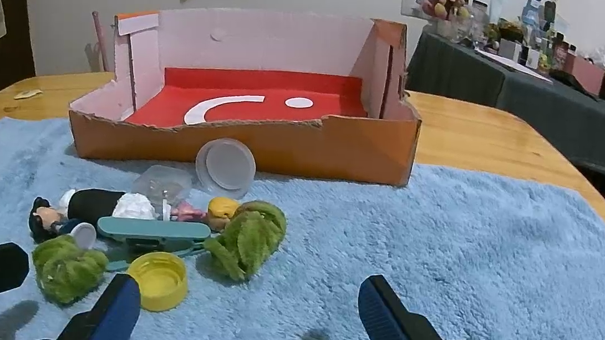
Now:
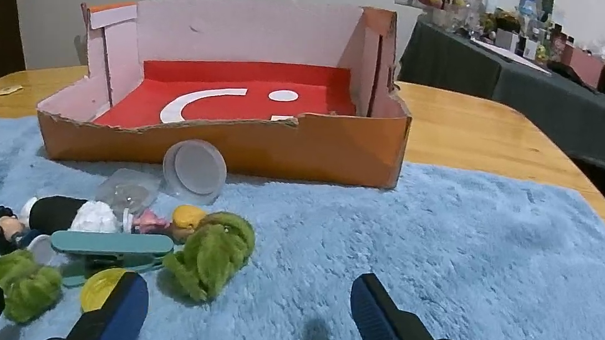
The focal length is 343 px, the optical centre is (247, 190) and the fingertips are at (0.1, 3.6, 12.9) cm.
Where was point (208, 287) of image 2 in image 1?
[247, 267]
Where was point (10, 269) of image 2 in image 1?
[55, 252]
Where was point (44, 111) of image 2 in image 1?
[77, 111]
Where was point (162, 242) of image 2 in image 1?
[200, 229]
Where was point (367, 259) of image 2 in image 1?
[386, 246]
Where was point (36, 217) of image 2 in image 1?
[75, 208]
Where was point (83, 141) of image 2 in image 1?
[116, 140]
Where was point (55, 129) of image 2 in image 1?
[87, 128]
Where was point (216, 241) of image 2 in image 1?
[254, 226]
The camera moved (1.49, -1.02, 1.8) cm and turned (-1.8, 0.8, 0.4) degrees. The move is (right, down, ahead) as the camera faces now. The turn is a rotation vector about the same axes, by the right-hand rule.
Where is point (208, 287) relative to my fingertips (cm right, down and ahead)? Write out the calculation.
Match in image 1: (247, 267)
Lens distortion: small
Corrected for the turn = (247, 267) rotated by (1.8, -0.8, -0.4) degrees = (243, 256)
Disparity in x = 243 - 208 = 35 px
Pixels from centre = 243 - 247 = -4 px
Depth = (focal length * move right - pixels from centre * move ahead) / disparity = (343 * 1.49 - (-4) * 1.8) / 35 = (511.07 - (-7.2)) / 35 = 518.27 / 35 = 14.8 cm
Right of the camera = (x - centre x) * depth / focal length = (208 - 247) * 14.8 / 343 = -1.7 cm
Down from the camera = (y - centre y) * depth / focal length = (287 - 190) * 14.8 / 343 = 4.2 cm
From the fingertips = (right, down, depth) - fingertips = (-1.7, 4.2, 14.8) - (0.1, 3.6, 12.9) = (-1.8, 0.6, 1.9) cm
Between the fingers? no
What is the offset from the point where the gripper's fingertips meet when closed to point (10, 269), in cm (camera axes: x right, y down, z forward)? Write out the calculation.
Match in image 1: (55, 252)
Lens distortion: too large to triangulate
Estimated depth ≈ 13.2 cm
Right of the camera ≈ -11.3 cm
Down from the camera ≈ 3.8 cm
From the fingertips = (right, down, depth) - fingertips = (-11.3, 3.8, 13.2) - (0.1, 3.6, 12.9) = (-11.4, 0.2, 0.3) cm
Between the fingers? no
